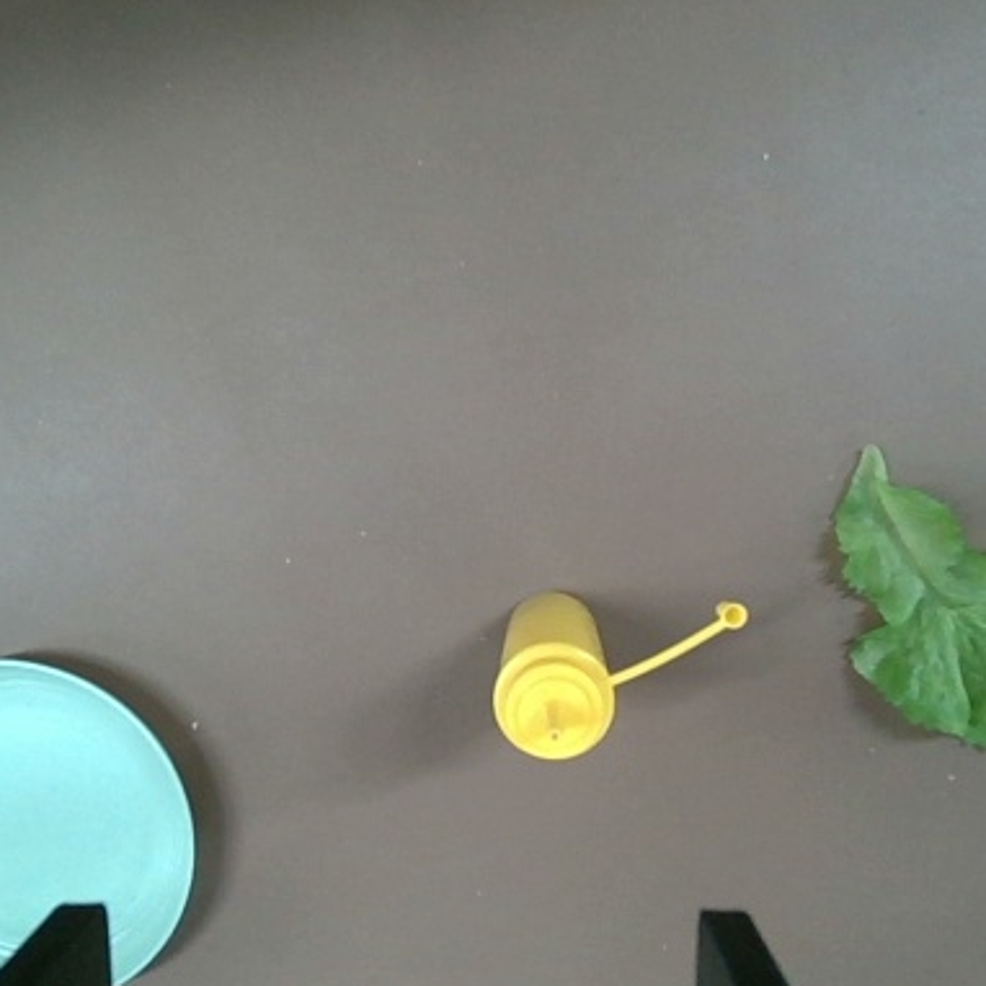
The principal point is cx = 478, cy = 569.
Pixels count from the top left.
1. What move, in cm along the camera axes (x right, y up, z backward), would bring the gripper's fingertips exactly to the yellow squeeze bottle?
(4.0, 1.5, -21.7)
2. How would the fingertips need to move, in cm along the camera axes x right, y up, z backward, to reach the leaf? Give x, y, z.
(27.0, 2.3, -34.6)
